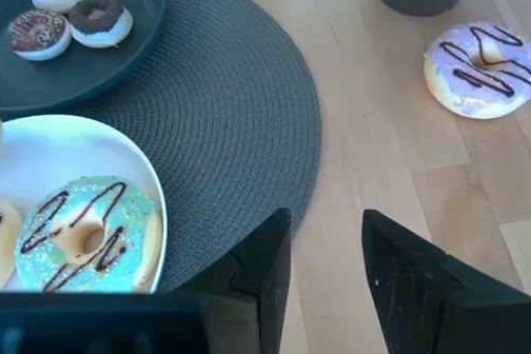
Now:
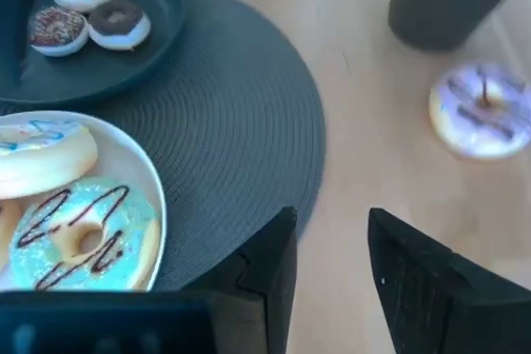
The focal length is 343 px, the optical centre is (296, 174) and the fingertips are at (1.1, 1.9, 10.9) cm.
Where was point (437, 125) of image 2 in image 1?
[435, 89]
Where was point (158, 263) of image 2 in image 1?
[162, 257]
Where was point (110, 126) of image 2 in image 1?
[102, 125]
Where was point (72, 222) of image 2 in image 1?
[73, 224]
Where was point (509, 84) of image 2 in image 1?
[507, 38]
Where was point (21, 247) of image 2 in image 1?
[25, 253]
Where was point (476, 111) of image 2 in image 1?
[473, 71]
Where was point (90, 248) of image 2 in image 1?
[93, 247]
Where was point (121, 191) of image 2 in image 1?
[118, 188]
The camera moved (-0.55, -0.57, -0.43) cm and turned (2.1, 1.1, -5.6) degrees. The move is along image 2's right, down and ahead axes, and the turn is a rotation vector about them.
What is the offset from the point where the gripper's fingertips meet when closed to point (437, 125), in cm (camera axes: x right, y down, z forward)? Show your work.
Match in image 1: (435, 89)
Lens distortion: small
Without the rotation = (435, 89) rotated by (-2.1, -1.1, 5.6) degrees = (433, 116)
Parallax in y = 116 - 125 = -9 px, too small to triangulate
Estimated depth ≈ 27.2 cm
Right of the camera ≈ 11.3 cm
Down from the camera ≈ -4.0 cm
From the fingertips = (right, down, depth) - fingertips = (11.3, -4.0, 27.2) - (1.1, 1.9, 10.9) = (10.2, -5.9, 16.3) cm
Would closing now pinch that exact spot? no
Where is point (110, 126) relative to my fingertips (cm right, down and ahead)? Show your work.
Match in image 1: (102, 125)
Lens distortion: small
Without the rotation = (102, 125) rotated by (-2.1, -1.1, 5.6) degrees = (99, 118)
Parallax in x = 99 - 110 = -11 px
Pixels from centre = 99 - 296 = -197 px
Depth = (focal length * move right - pixels from centre * move ahead) / parallax = (343 * (-0.55) - (-197) * (-0.43)) / (-11) = (-188.65 - 84.71) / (-11) = -273.36 / (-11) = 24.9 cm
Right of the camera ≈ -13.7 cm
Down from the camera ≈ -3.5 cm
From the fingertips = (right, down, depth) - fingertips = (-13.7, -3.5, 24.9) - (1.1, 1.9, 10.9) = (-14.8, -5.4, 14.0) cm
Would closing now pinch that exact spot? no
